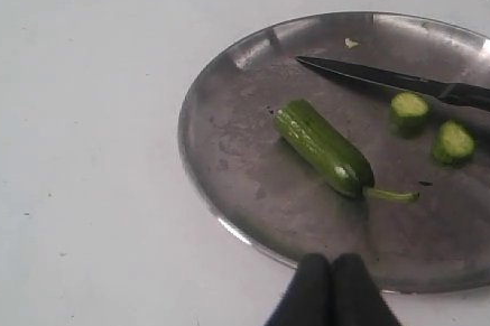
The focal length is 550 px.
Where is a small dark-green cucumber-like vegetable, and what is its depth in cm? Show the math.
Location: (333, 156)
Edge pixels: (326, 179), (354, 146)
Apparent size = √((354 - 326)² + (179 - 146)²) = 43 px
Physical size ≈ 2.5 cm
Distance from the camera = focal length · physical size / apparent size = 550 · 2.5 / 43 = 32.0 cm
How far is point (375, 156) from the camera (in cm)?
33.9
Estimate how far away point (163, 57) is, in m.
0.41
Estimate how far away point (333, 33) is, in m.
0.43
